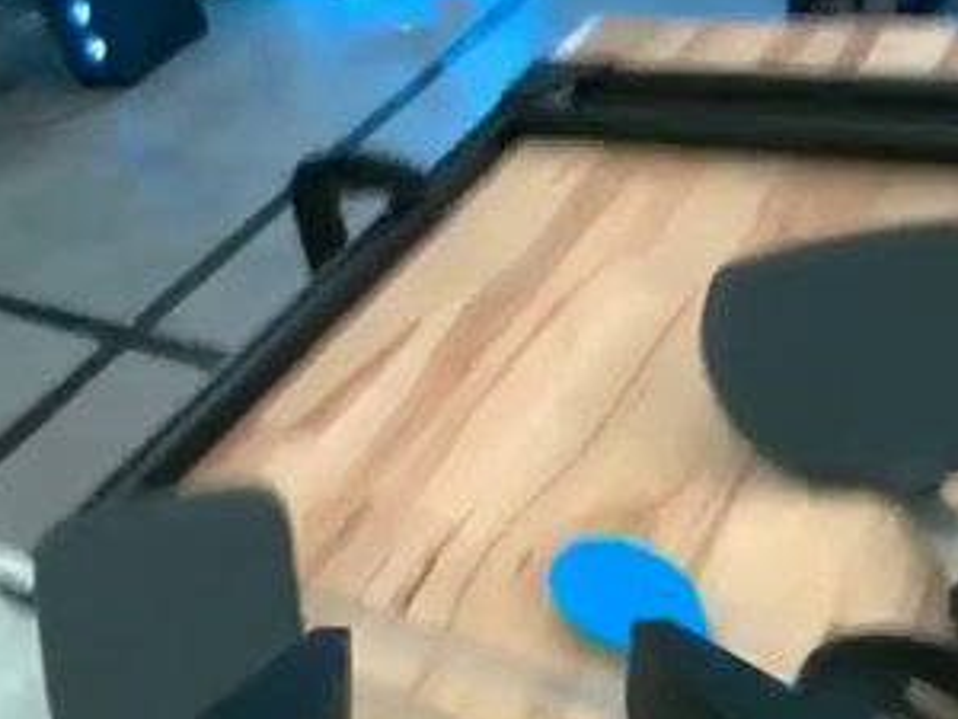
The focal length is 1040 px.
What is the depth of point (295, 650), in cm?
9.8
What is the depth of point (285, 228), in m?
2.548
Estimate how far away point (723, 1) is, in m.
2.920
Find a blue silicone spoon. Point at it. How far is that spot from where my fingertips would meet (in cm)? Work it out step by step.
Where the fingertips would meet: pixel (502, 673), depth ~ 11.0 cm
Blue silicone spoon: pixel (614, 583), depth ~ 38.3 cm
Ahead = object depth - fingertip depth = 38.3 - 11.0 = 27.3 cm
Right of the fingertips ~ 6.7 cm
Down from the fingertips ~ 1.4 cm
Total distance = sqrt(ahead**2 + right**2 + down**2) = sqrt(27.3**2 + 6.7**2 + 1.4**2) = 28.1 cm
